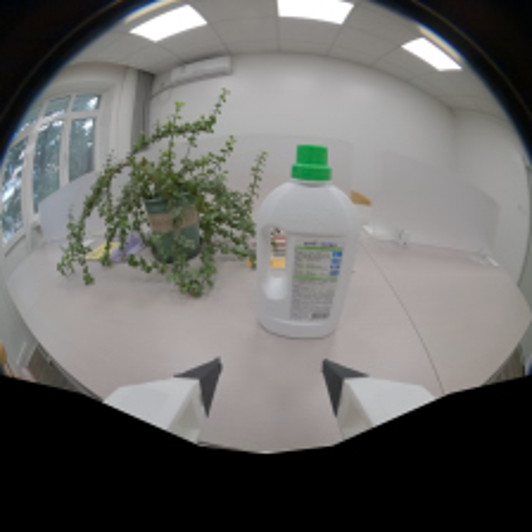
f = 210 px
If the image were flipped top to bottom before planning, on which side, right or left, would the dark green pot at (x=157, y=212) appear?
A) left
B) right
A
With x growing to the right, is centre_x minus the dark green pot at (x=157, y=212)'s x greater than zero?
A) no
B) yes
B
